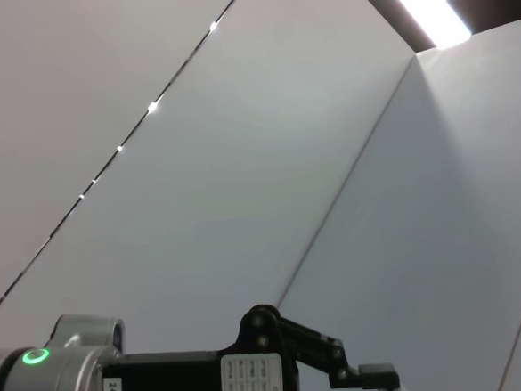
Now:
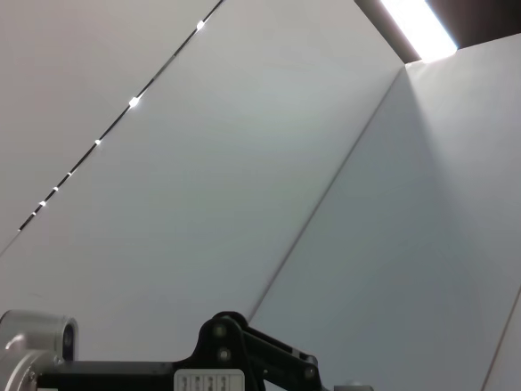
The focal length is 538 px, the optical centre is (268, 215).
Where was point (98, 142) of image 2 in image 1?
[120, 149]
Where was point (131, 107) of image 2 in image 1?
[150, 112]
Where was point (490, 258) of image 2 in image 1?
[509, 244]
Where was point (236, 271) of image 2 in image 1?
[259, 267]
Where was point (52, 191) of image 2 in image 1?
[79, 199]
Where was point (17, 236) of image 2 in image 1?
[47, 244]
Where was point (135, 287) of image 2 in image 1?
[162, 287]
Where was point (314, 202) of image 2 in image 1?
[332, 196]
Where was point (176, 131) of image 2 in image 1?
[194, 133]
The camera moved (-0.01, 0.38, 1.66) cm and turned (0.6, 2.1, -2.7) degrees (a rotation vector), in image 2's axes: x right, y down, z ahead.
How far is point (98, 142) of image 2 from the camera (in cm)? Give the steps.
Same point in image 1: (120, 149)
Lens distortion: small
Corrected for the turn = (120, 149) rotated by (-0.6, -2.1, 2.7) degrees = (102, 147)
Disparity in y = 147 - 142 = 5 px, too small to triangulate
Depth ~ 79.5 cm
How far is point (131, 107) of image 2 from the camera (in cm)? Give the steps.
Same point in image 1: (150, 112)
Lens distortion: small
Corrected for the turn = (150, 112) rotated by (-0.6, -2.1, 2.7) degrees = (134, 111)
Disparity in y = 111 - 107 = 4 px, too small to triangulate
Depth ~ 82.6 cm
